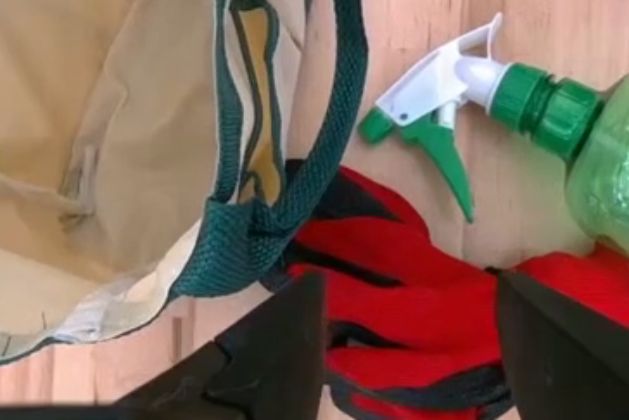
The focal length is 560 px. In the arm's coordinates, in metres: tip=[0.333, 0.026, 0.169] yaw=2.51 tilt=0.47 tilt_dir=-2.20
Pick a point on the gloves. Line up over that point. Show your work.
Gloves: pixel (412, 320)
Going straight down, the gripper lands at: (390, 286)
Offset right in the picture ~ 0.009 m
Offset up in the picture ~ -0.014 m
Picture right, in the arm's axes = (cos(yaw), sin(yaw)) = (cos(2.51), sin(2.51)) = (-0.807, 0.590)
Picture up, in the arm's axes = (-sin(yaw), cos(yaw)) = (-0.590, -0.807)
Move = offset right * picture right + offset up * picture up = 0.009 * (-0.807, 0.590) + (-0.014) * (-0.590, -0.807) = (0.001, 0.017) m
Target = tip + move = (0.333, 0.026) + (0.001, 0.017) = (0.334, 0.043) m
Distance to move = sqrt(0.001**2 + 0.017**2) = 0.017 m
Already lined up (within 0.02 m)? 0.017 < 0.02, so yes
